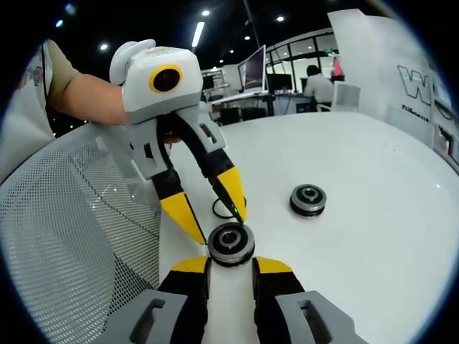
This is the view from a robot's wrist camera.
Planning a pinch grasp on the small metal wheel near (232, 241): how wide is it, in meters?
0.039 meters

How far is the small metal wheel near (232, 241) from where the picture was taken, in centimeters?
12.1 centimeters

